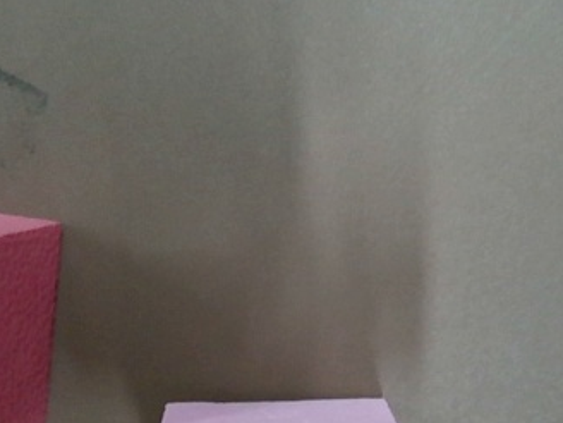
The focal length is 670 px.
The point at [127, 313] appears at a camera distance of 18.8cm.
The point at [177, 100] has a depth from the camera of 18.5cm.
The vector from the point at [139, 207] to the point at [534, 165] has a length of 10.8cm.
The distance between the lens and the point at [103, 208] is 18.7cm.
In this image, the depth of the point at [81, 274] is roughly 18.9cm.
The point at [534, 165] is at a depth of 17.9cm.
